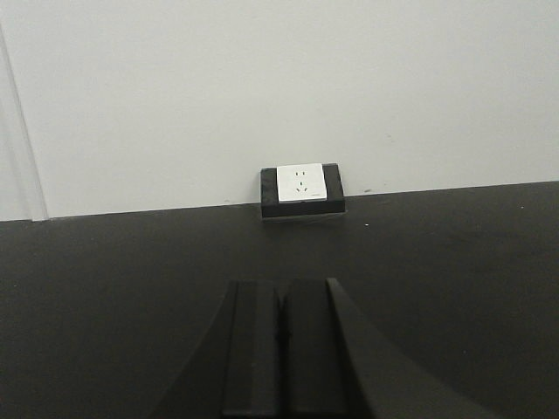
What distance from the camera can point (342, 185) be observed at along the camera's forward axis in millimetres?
837

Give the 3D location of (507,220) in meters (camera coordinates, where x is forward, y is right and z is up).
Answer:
(0.668, 0.351, -0.039)

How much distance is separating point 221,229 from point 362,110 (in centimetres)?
33.7

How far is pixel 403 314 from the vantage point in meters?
0.45

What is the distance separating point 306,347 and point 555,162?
903mm

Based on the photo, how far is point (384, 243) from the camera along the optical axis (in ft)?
2.05

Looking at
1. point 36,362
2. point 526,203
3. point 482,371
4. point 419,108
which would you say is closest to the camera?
point 482,371

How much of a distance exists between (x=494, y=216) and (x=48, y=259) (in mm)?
696

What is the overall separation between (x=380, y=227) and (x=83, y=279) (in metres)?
0.44

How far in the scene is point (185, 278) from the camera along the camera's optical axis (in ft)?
1.86

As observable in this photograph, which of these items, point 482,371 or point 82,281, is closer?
point 482,371

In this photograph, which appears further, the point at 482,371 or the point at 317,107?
the point at 317,107

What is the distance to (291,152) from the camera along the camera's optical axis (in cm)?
81.8

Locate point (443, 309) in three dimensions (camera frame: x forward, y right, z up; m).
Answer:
(0.455, 0.172, -0.120)

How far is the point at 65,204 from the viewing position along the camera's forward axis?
33.28 inches

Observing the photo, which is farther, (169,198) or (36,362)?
(169,198)

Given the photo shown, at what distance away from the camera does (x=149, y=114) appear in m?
0.80

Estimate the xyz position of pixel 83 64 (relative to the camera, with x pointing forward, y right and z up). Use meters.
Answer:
(0.768, -0.345, 0.232)

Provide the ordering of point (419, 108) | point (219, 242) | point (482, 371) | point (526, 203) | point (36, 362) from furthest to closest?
point (419, 108), point (526, 203), point (219, 242), point (36, 362), point (482, 371)

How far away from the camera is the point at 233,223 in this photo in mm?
749

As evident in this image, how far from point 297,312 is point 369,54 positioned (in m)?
0.74

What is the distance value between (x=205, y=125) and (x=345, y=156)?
269mm

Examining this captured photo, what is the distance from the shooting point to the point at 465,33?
0.76 metres
